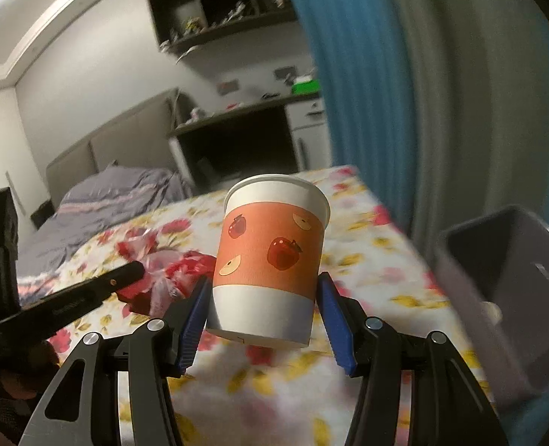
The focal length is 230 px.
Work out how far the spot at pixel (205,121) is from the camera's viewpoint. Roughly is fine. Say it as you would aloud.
One hundred twenty-three centimetres
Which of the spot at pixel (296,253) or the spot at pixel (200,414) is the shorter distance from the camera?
The spot at pixel (296,253)
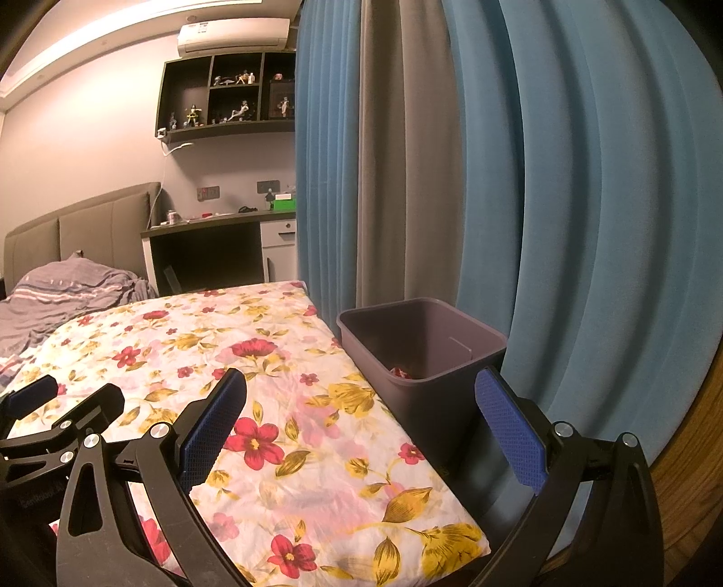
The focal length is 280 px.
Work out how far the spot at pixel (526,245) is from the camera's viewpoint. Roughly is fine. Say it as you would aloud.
Thirty-three centimetres
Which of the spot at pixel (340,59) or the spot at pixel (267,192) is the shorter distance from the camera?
The spot at pixel (340,59)
